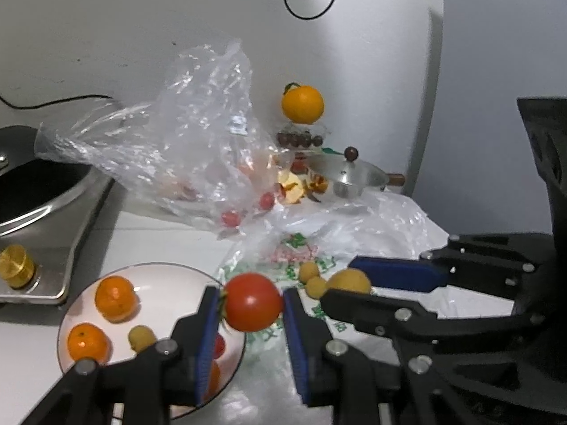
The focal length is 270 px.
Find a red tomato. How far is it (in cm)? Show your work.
Pixel: (254, 302)
Edge pixels: (252, 273), (254, 331)
Size in the image = √((254 - 252)² + (331 - 273)²) = 58 px
Physical size ≈ 2.6 cm
Distance from the camera = focal length × physical size / size in the image = 270 × 2.6 / 58 = 12.1 cm
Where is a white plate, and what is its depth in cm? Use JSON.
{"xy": [170, 290], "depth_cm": 28.2}
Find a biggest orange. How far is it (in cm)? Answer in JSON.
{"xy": [301, 103], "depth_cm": 54.1}
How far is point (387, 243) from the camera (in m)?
0.344
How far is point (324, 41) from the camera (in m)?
0.588
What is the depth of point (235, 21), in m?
0.508
